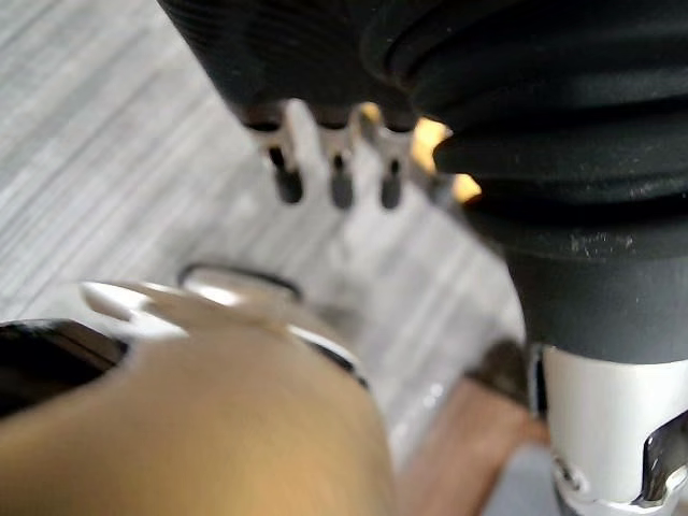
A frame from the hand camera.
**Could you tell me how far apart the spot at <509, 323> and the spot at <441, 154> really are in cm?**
66.1

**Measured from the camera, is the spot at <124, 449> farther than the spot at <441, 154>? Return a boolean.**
True

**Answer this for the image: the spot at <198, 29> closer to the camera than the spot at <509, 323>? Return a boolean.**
True

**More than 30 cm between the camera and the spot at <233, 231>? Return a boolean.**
True

